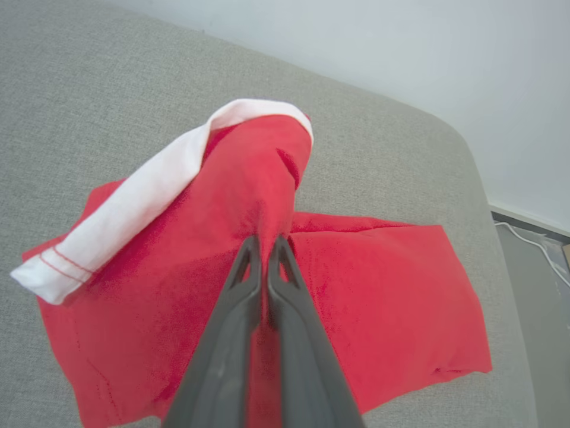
Can you estimate how far point (368, 351) is from point (176, 292) in mm?
~155 millimeters.
is point (437, 376) further away than 100 millimeters from cam
Yes.
What's the distance between point (532, 159) and point (338, 34) in mm?
~567 millimeters.
Guess how far point (368, 351) is from the lens. Answer in mm.
~214 millimeters.
